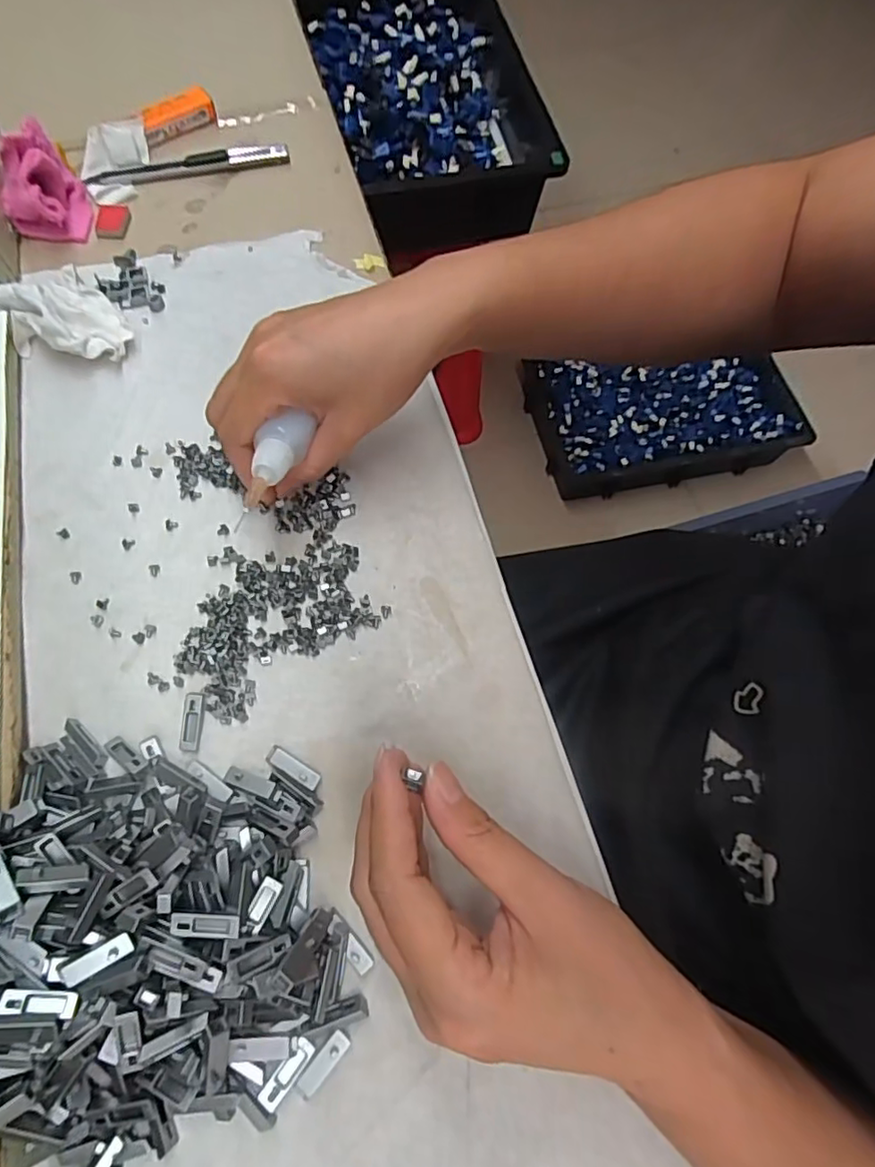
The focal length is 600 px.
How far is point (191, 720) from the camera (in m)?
0.261
